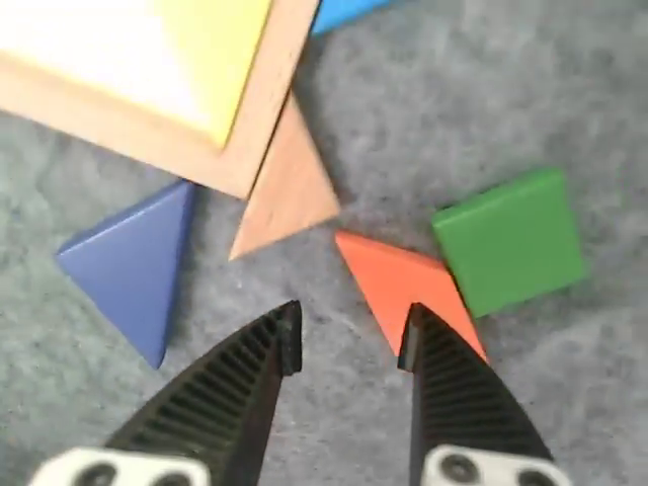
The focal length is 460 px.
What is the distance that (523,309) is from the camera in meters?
0.144

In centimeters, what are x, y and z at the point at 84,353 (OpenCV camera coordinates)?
(-8.4, 3.7, 15.4)

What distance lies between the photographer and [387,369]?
155 millimetres

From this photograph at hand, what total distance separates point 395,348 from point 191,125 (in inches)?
3.47

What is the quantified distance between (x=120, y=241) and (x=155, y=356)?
4.0 centimetres

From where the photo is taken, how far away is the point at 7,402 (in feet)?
0.538

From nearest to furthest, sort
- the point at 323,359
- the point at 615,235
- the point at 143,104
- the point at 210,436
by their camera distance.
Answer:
the point at 210,436 < the point at 143,104 < the point at 615,235 < the point at 323,359

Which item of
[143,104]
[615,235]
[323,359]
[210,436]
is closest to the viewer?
[210,436]

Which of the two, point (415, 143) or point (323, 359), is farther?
point (323, 359)

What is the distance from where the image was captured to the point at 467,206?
0.123 metres

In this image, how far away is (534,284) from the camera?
0.131 metres

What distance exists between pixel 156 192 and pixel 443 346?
8.8 centimetres

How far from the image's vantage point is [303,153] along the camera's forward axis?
11.5cm

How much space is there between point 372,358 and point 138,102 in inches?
4.08

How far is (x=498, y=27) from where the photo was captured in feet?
0.359

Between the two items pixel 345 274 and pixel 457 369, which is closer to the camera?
pixel 457 369

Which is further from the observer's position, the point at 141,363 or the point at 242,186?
the point at 141,363

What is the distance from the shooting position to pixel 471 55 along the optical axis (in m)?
0.112

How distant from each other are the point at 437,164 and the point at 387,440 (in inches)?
4.13

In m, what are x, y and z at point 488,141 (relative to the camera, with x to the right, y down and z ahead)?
(0.041, -0.027, 0.121)

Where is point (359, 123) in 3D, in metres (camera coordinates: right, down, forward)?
(0.007, -0.032, 0.120)

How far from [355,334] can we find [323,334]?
0.011m

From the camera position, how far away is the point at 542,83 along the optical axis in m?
0.115
